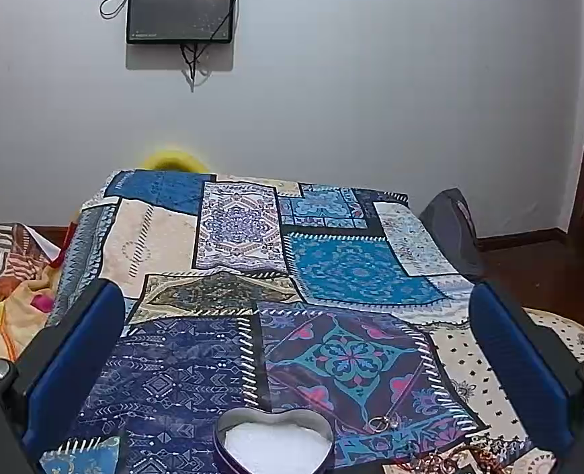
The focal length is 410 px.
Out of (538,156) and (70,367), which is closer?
(70,367)

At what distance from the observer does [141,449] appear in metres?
0.32

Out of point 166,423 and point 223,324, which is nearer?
point 166,423

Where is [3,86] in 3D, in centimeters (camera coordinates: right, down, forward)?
(-120.0, -56.2, 131.3)

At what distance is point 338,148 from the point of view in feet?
5.53

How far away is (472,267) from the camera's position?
5.292 ft

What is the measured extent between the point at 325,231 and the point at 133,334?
51.8cm

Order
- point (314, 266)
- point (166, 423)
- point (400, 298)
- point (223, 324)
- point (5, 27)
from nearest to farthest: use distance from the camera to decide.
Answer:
point (166, 423), point (223, 324), point (400, 298), point (314, 266), point (5, 27)

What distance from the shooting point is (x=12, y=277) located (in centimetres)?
85.3

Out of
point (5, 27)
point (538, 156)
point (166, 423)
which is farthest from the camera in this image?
point (538, 156)

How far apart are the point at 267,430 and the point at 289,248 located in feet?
1.64

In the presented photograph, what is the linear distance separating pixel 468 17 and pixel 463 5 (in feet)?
0.19

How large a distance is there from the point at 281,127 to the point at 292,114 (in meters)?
0.07

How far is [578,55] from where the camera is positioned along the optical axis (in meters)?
1.71

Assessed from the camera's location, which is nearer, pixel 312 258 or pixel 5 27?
pixel 312 258

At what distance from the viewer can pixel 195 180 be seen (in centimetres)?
94.7

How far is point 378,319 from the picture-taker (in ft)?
1.80

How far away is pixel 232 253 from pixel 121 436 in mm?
477

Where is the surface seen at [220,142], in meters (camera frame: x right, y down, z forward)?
(-0.287, -0.370, 1.589)

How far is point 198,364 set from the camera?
0.42m

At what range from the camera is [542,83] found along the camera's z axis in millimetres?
1736

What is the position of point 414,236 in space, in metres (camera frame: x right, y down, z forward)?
(0.278, 0.004, 0.916)

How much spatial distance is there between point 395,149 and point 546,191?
1036 millimetres
